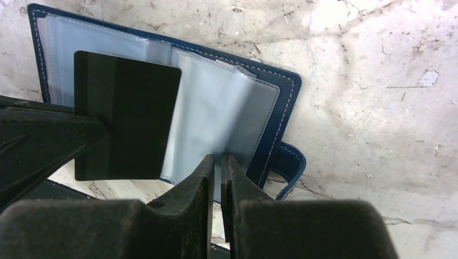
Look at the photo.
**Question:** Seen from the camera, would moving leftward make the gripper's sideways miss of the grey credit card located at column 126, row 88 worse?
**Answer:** No.

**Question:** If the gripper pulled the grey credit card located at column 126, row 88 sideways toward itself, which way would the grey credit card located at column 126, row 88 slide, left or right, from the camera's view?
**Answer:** Right.

